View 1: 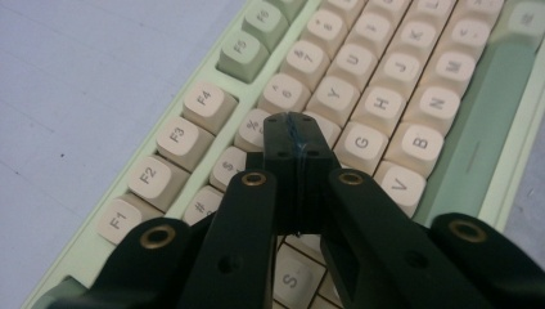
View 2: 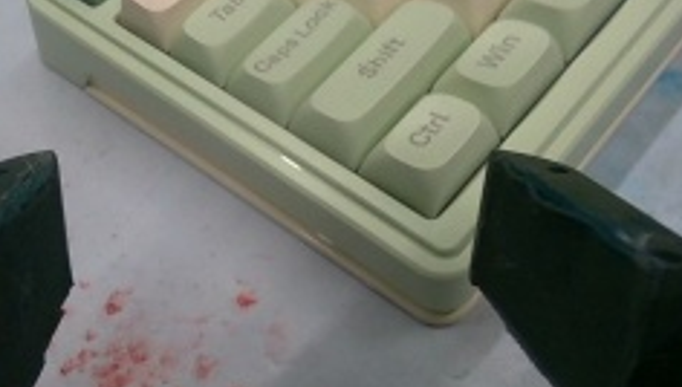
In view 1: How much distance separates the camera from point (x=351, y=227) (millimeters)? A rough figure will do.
64
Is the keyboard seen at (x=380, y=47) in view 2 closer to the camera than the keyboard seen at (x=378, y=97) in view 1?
No.
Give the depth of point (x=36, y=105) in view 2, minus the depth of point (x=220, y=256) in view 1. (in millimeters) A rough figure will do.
129
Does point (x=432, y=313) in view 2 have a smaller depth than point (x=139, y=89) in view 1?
Yes.
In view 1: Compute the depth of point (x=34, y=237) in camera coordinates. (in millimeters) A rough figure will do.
147
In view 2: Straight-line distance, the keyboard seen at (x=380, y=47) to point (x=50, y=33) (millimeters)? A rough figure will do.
94
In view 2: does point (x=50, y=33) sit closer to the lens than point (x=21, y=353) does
No.
